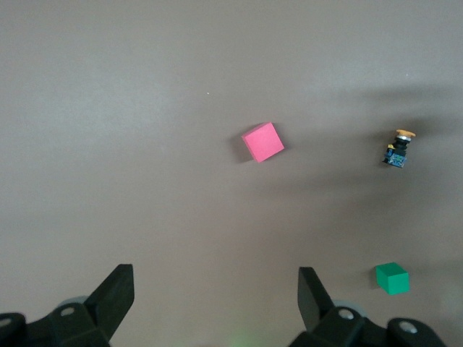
the depth at the red cube? It's about 21.6 inches away.
the depth at the button? It's about 23.9 inches away.
Tell me if the red cube would slide into a 1 inch opening without touching the sides. no
